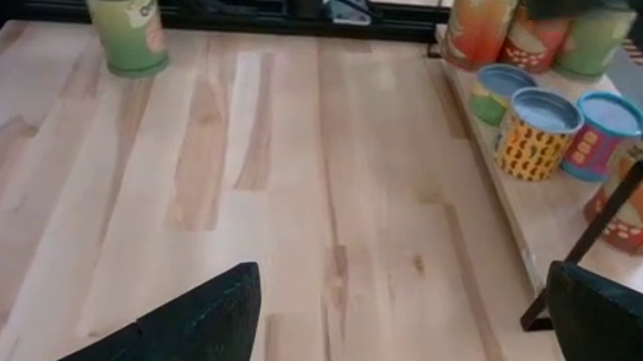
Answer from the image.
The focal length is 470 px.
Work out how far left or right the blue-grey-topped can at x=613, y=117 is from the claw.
For the blue-grey-topped can at x=613, y=117: 20.6cm to the right.
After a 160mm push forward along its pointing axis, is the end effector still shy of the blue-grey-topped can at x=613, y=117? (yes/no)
yes
